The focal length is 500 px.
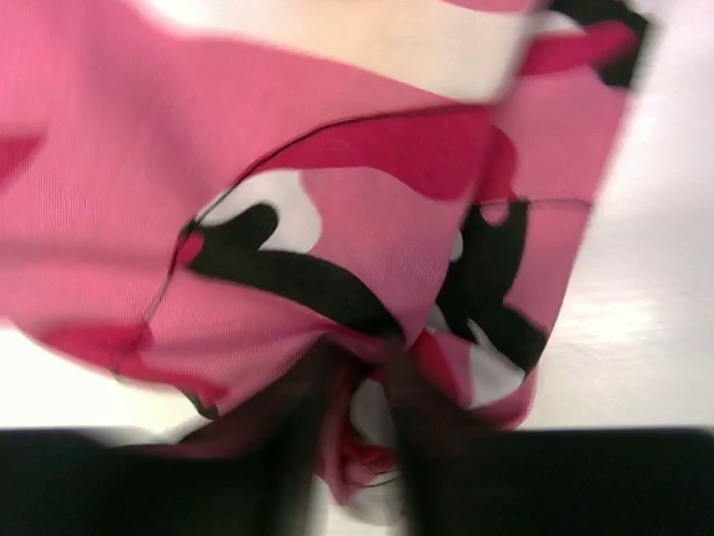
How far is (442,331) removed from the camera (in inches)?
5.51

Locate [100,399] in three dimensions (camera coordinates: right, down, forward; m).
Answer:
(-0.108, 0.055, 0.209)

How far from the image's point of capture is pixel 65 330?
0.162 m

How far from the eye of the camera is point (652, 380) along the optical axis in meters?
0.146

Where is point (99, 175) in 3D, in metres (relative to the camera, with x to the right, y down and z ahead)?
(-0.073, -0.026, 0.141)

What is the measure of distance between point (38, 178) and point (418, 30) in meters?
0.114

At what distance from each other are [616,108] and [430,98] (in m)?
0.053

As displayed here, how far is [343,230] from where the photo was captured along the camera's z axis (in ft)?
0.427

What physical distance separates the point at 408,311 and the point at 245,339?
0.048 metres

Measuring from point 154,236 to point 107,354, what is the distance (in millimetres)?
47

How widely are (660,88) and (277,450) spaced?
136 millimetres

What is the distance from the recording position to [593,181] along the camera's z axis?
136mm

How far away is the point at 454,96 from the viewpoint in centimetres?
12.5

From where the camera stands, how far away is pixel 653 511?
2.9cm

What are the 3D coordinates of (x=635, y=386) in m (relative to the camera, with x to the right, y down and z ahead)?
(0.086, 0.037, 0.147)

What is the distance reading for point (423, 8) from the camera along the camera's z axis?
4.82 inches

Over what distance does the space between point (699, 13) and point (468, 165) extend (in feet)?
0.241

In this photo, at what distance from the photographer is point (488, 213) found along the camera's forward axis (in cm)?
13.6
